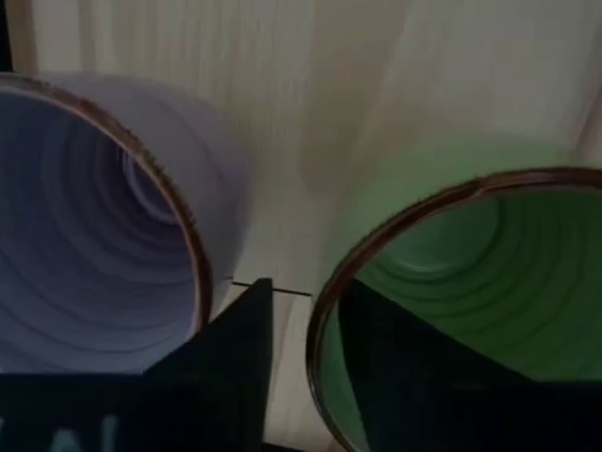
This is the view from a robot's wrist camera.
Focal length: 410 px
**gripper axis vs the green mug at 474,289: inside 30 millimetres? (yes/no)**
no

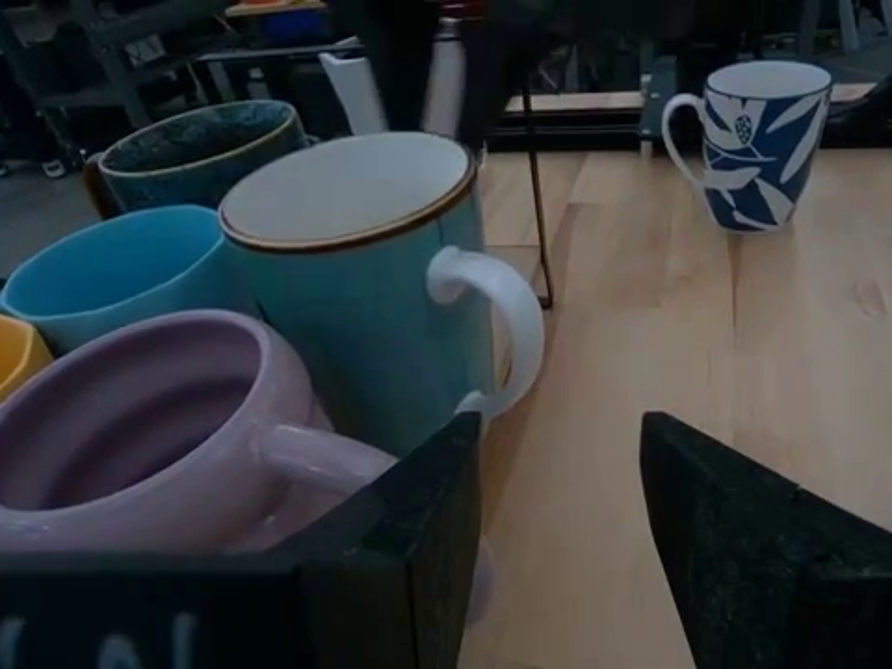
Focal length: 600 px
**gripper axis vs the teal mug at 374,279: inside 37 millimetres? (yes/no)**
no

